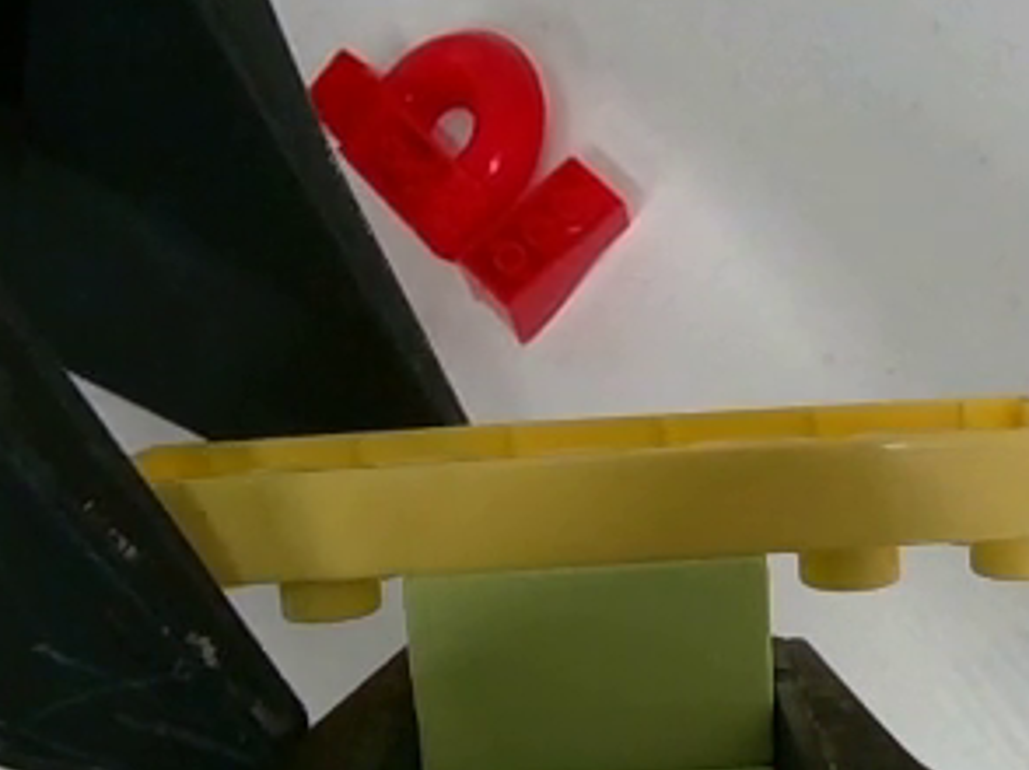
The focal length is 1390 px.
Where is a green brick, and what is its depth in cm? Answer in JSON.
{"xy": [635, 666], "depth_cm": 12.1}
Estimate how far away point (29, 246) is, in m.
0.149
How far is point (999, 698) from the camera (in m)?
0.251
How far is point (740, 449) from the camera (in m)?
0.117
